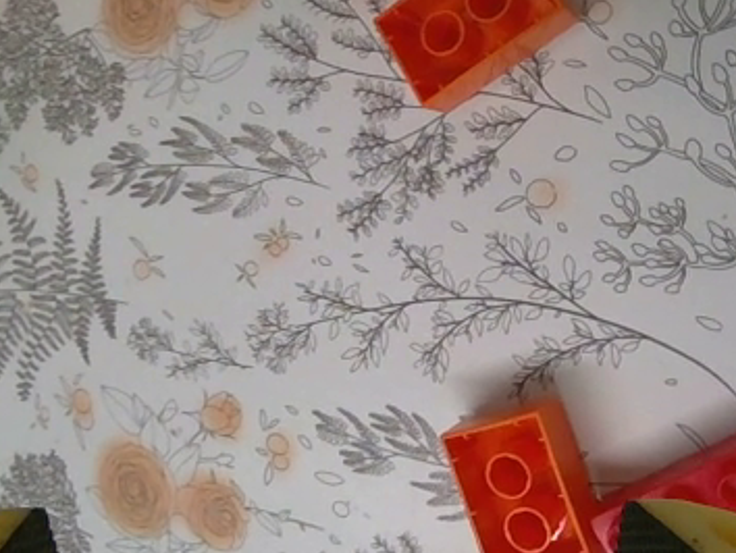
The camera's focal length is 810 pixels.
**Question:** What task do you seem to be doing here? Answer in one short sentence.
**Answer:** I seem to be picking up toy building bricks from a patterned surface.

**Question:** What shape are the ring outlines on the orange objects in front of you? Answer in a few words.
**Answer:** Round, like circles.

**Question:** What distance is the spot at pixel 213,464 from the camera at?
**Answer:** 12.2 inches or so.

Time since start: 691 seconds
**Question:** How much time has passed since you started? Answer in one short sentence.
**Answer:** 691 seconds have passed since I started.

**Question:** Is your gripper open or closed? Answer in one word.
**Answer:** Open

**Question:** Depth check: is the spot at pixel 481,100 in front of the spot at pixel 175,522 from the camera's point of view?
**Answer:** Yes.

